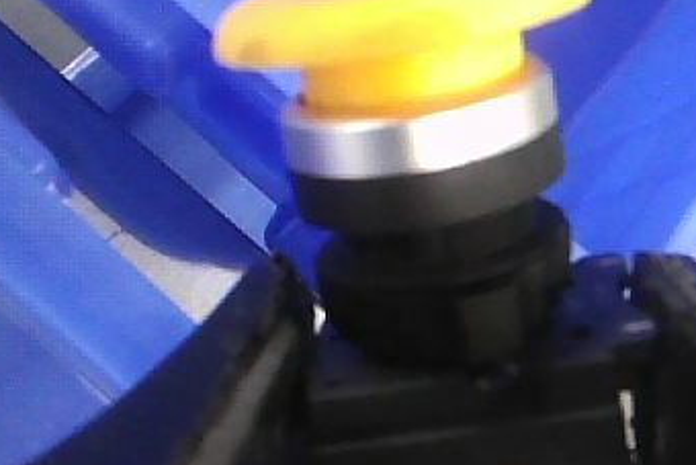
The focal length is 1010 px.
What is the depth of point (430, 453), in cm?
10.8
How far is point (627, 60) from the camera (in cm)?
39.8
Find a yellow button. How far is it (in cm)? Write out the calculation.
Pixel: (408, 35)
Edges: (237, 65), (577, 9)
Apparent size = sqrt((577 - 237)^2 + (65 - 9)^2) = 345 px
Real size ≈ 3.7 cm
Depth = focal length * real size / apparent size = 1010 * 3.7 / 345 = 10.8 cm
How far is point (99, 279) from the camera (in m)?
0.16
